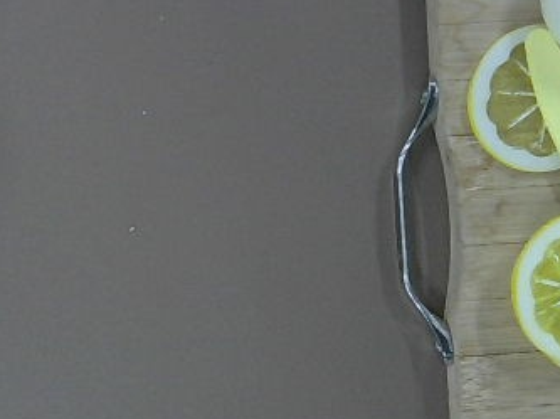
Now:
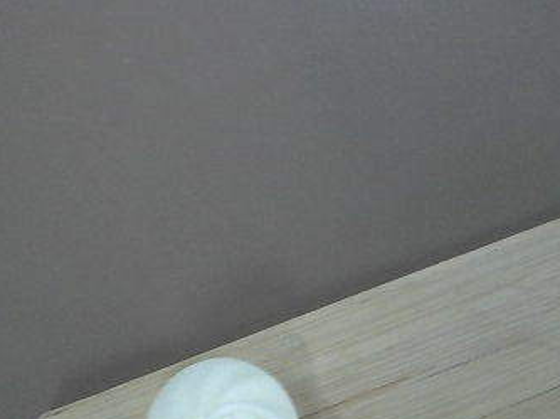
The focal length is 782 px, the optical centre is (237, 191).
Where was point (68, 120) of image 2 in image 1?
out of view
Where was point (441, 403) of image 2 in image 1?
out of view
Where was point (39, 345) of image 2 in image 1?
out of view
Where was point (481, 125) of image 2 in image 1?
out of view
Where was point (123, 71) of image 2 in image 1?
out of view
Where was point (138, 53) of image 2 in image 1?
out of view
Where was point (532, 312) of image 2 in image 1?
out of view
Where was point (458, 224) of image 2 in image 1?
out of view
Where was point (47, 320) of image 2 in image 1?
out of view
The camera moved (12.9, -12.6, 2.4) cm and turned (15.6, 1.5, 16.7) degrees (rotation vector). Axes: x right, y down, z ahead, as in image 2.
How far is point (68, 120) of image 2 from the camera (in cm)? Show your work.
Match in image 1: out of view, so can't triangulate
Depth ≈ 36.1 cm
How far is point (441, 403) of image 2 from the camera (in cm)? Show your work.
Match in image 1: out of view, so can't triangulate
Depth ≈ 31.8 cm
